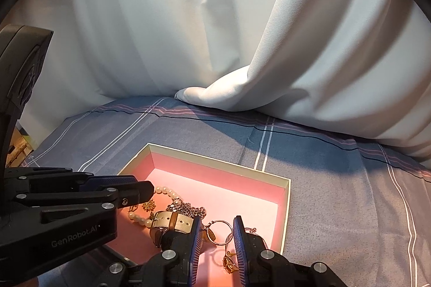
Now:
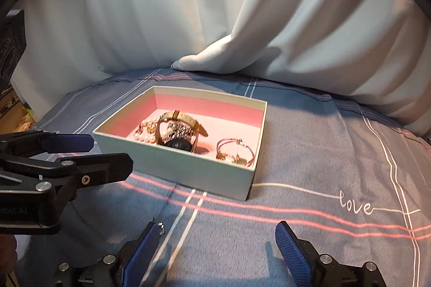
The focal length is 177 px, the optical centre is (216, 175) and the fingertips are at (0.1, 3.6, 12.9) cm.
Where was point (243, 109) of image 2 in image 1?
[260, 184]
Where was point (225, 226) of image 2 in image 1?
out of view
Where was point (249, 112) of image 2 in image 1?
[268, 188]
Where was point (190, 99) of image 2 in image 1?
[195, 166]
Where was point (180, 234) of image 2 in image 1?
out of view
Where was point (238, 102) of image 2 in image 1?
[255, 177]
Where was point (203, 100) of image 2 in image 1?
[211, 169]
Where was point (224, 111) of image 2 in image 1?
[237, 184]
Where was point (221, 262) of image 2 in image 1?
out of view
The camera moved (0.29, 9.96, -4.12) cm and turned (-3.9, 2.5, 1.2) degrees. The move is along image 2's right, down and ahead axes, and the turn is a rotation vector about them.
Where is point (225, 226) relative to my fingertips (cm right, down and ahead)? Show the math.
Match in image 1: out of view, so can't triangulate
Depth ~ 16.3 cm
Right of the camera = (x - centre x) * depth / focal length = (225 - 216) * 16.3 / 177 = 0.8 cm
Down from the camera = (y - centre y) * depth / focal length = (226 - 175) * 16.3 / 177 = 4.7 cm
Offset = (right, down, depth) - fingertips = (0.8, 4.7, 16.3) - (0.1, 3.6, 12.9) = (0.7, 1.1, 3.4) cm
Would closing now pinch that exact spot? no
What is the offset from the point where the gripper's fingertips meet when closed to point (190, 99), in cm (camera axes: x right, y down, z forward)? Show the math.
Match in image 1: (195, 166)
Lens distortion: too large to triangulate
Depth ~ 27.6 cm
Right of the camera ~ -4.4 cm
Down from the camera ~ -12.8 cm
Offset = (right, down, depth) - fingertips = (-4.4, -12.8, 27.6) - (0.1, 3.6, 12.9) = (-4.5, -16.4, 14.7) cm
Would closing now pinch that exact spot? no
